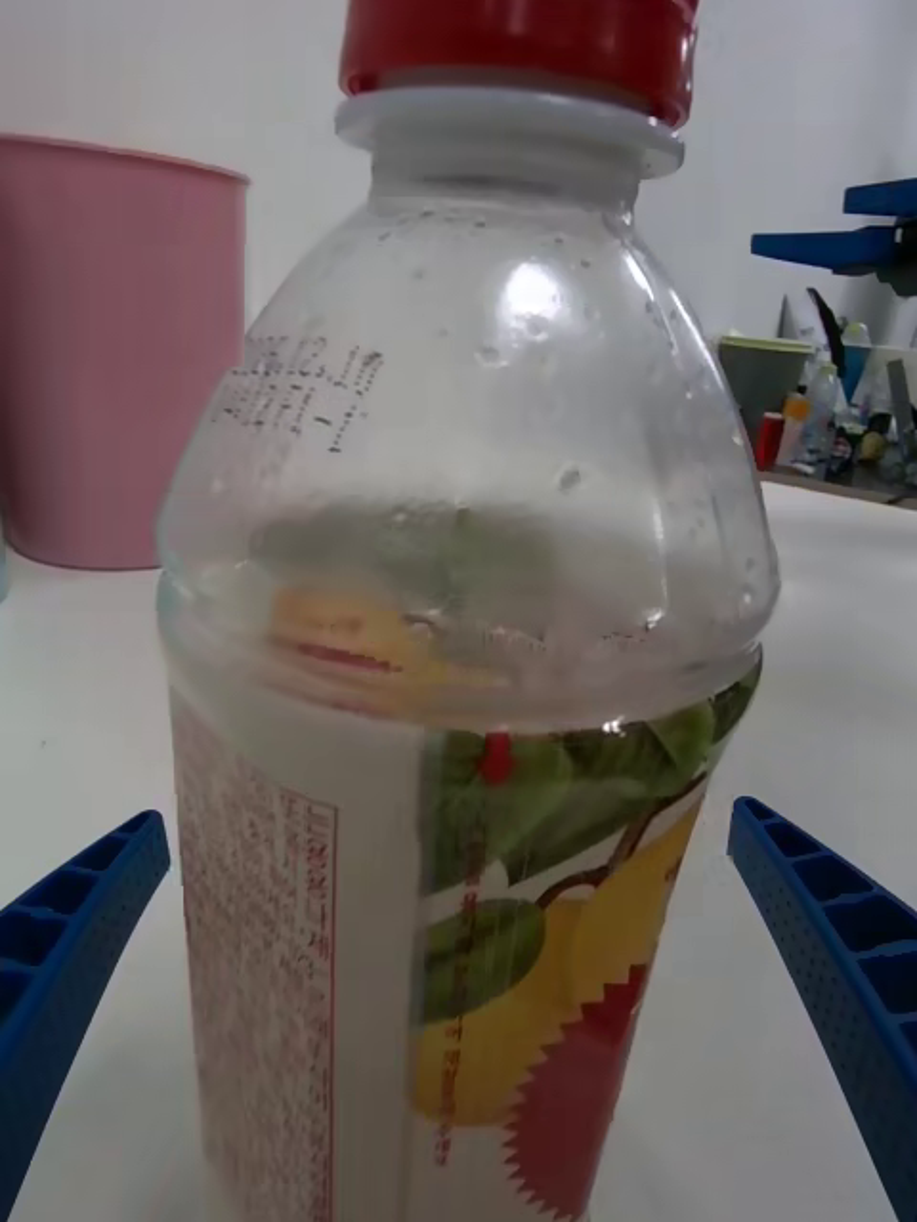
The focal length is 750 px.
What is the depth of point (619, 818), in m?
0.07
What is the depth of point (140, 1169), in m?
0.15
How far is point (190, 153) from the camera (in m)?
0.55
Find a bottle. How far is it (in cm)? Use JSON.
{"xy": [467, 596], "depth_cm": 6.0}
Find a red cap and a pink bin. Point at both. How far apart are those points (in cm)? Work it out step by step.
Red cap: at (650, 58), depth: about 6.1 cm
Pink bin: at (115, 308), depth: about 39.3 cm
Gap across the image: about 22.7 cm
Depth gap = 39.3 - 6.1 = 33.2 cm
Total distance = sqrt(gap across the image^2 + depth gap^2) = sqrt(22.7^2 + 33.2^2) = 40.2 cm
